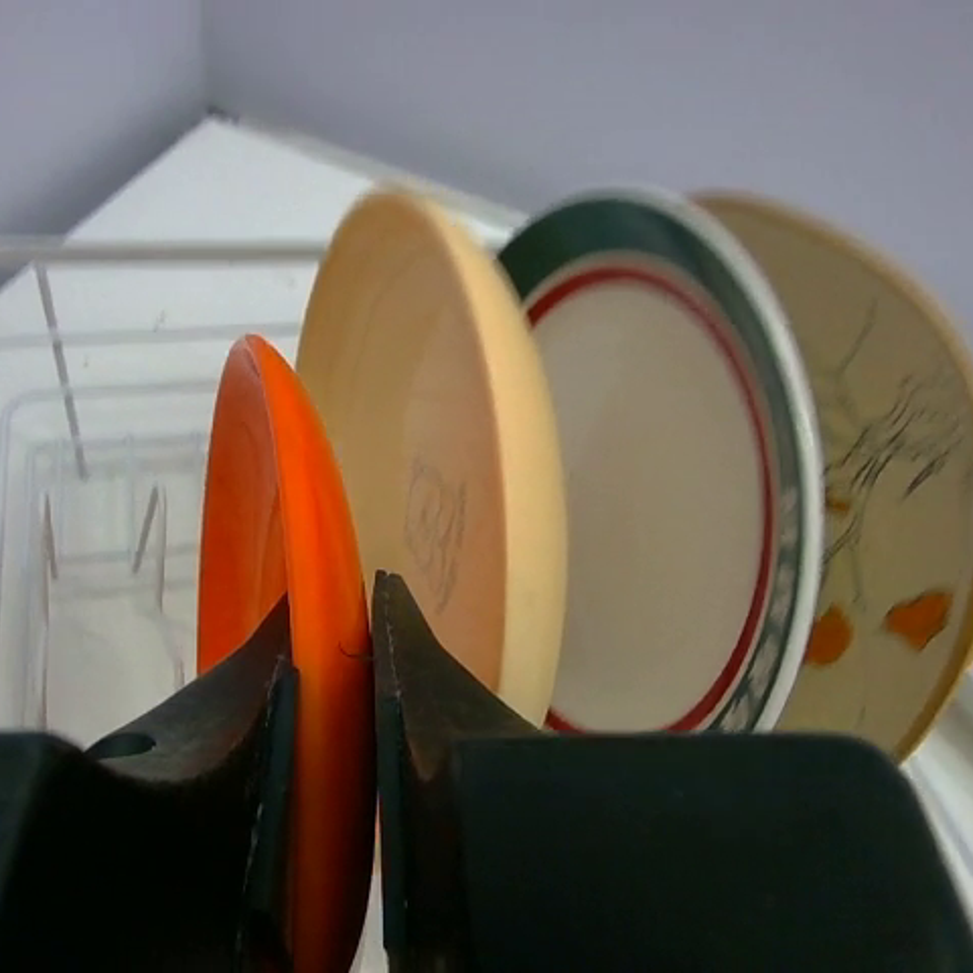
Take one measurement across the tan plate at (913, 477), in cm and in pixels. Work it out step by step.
Physical size ≈ 13.3 cm
Edge pixels: (830, 228), (914, 746)
Size in the image = √((914 − 830)² + (746 − 228)²) = 525 px
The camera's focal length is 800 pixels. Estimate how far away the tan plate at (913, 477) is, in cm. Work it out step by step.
Depth = focal length × physical size ÷ size in the image = 800 × 13.3 ÷ 525 = 20.3 cm
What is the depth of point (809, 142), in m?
0.470
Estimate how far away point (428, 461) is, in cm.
23.8
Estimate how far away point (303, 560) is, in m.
0.115
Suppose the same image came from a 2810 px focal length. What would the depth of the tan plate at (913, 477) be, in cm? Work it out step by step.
Depth = focal length × physical size ÷ size in the image = 2810 × 13.3 ÷ 525 = 71.2 cm
